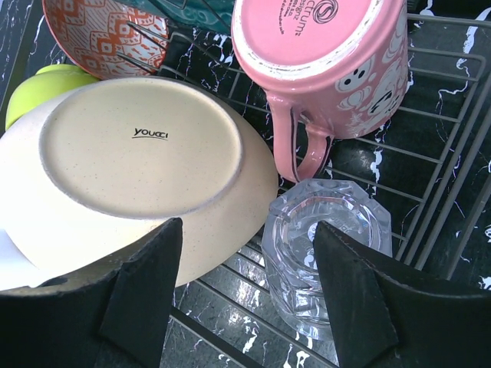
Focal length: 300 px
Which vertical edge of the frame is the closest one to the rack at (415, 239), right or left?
Right.
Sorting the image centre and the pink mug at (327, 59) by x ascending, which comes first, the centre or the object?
The centre.
